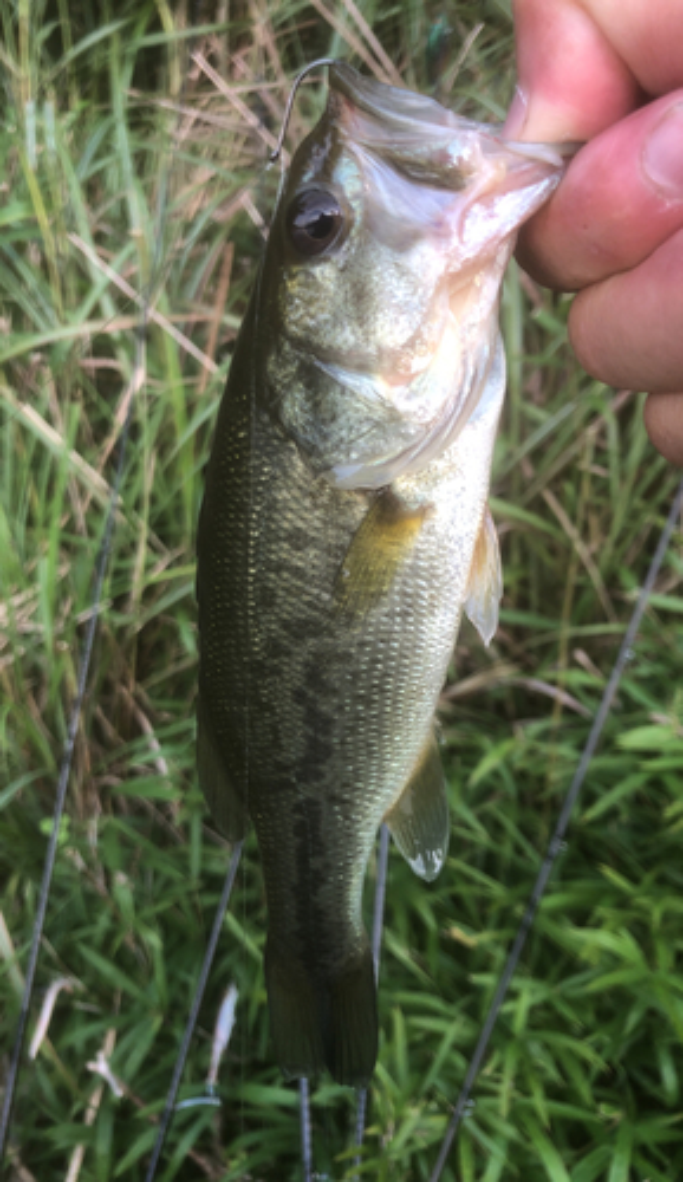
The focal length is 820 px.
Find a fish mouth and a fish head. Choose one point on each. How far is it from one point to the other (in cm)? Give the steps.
Fish mouth: at (431, 133), depth ≈ 16.3 cm
Fish head: at (391, 277), depth ≈ 17.5 cm
Difference in the image plane ≈ 2.5 cm
Depth difference = 17.5 - 16.3 = 1.2 cm
Distance = √(difference in the image plane² + depth difference²) = √(2.5² + 1.2²) = 2.8 cm
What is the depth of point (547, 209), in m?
0.16
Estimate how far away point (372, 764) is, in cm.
20.3
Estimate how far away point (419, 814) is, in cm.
21.7
